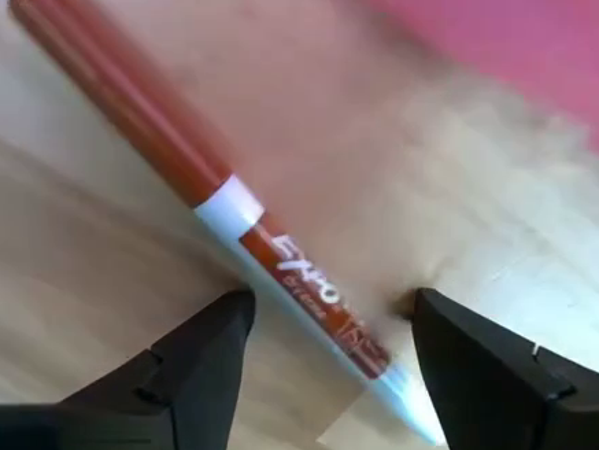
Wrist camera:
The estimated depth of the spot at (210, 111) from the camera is eighty-four millimetres.
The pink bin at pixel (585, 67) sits eighty-four millimetres from the camera.
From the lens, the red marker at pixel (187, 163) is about eighty-two millimetres away.
